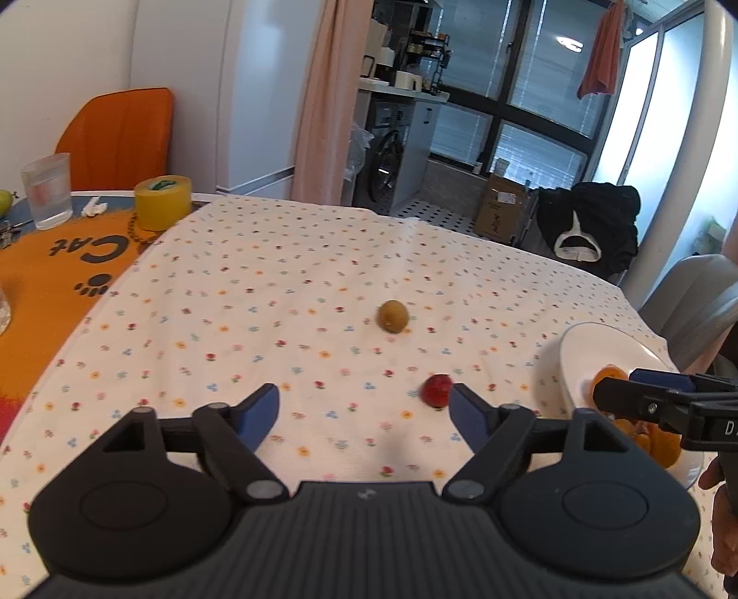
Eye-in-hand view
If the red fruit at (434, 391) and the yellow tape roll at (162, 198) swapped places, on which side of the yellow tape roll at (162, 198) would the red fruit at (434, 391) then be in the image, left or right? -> Left.
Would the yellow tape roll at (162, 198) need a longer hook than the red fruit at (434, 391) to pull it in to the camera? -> Yes.
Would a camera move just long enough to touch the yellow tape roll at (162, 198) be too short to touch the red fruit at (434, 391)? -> No.
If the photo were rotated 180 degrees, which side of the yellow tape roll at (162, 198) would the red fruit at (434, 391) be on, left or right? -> Left.
